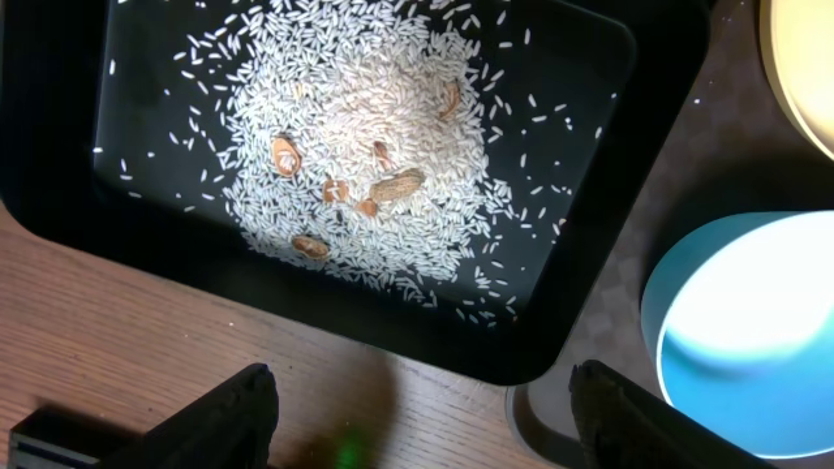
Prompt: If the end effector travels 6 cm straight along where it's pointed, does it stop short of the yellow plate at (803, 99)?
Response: Yes

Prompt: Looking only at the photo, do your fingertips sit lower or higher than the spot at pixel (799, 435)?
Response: Higher

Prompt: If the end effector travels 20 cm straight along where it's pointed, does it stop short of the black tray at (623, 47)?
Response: No

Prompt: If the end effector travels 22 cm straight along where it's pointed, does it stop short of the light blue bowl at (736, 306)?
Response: No

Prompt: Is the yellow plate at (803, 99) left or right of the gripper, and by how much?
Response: Right by 179 mm

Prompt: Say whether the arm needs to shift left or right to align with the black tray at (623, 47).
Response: Right

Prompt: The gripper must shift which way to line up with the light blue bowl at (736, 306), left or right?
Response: Right

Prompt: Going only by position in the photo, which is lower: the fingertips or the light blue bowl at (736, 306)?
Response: The fingertips

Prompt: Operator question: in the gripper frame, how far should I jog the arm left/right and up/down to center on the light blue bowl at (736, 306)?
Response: Right by 171 mm / down by 61 mm

